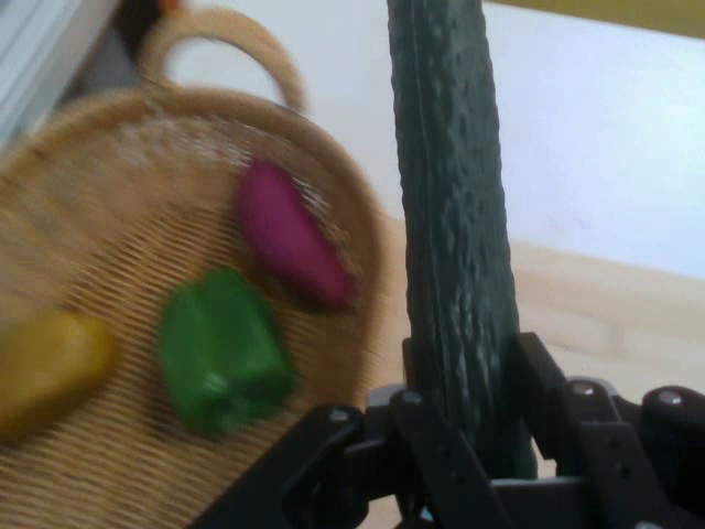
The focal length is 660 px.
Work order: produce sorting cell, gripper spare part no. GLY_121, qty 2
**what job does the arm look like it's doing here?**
It seems to be moving vegetables into or out of a container.

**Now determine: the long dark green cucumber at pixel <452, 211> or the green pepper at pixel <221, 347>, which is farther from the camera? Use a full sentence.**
Of the long dark green cucumber at pixel <452, 211> and the green pepper at pixel <221, 347>, the one with the larger depth is the green pepper.

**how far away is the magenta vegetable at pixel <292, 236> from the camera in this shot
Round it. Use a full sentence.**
The magenta vegetable at pixel <292, 236> is at a depth of 41 centimetres.

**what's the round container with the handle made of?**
Woven wicker or rattan, by the look of it.

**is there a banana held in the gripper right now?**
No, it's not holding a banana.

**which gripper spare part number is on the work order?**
GLY_121

